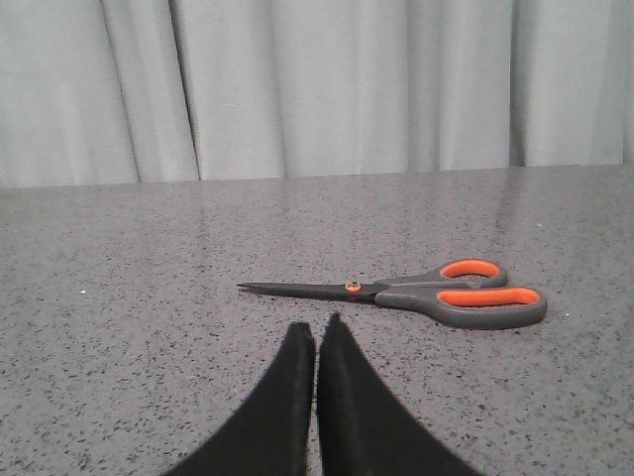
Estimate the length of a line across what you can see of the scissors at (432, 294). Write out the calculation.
Real span ≈ 18.1 cm
Endpoints: (264, 294), (541, 294)
Span in pixels = 541 - 264 = 277 px
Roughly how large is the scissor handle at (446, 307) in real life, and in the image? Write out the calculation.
Real span ≈ 9.5 cm
Endpoints: (389, 307), (546, 308)
Span in pixels = sqrt((546 - 389)^2 + (308 - 307)^2) = 157 px
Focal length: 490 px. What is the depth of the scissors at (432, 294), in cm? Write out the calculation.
Depth = focal length * real span / span in pixels = 490 * 18.1 / 277 = 32.0 cm
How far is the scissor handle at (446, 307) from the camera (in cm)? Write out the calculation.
Depth = focal length * real span / span in pixels = 490 * 9.5 / 157 = 29.6 cm
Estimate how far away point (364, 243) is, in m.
0.419
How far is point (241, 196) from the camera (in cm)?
54.0
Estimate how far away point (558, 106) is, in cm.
61.6
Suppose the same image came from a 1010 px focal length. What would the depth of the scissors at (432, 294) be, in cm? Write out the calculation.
Depth = focal length * real span / span in pixels = 1010 * 18.1 / 277 = 66.0 cm
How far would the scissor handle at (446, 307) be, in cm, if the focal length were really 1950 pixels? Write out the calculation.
Depth = focal length * real span / span in pixels = 1950 * 9.5 / 157 = 118.0 cm
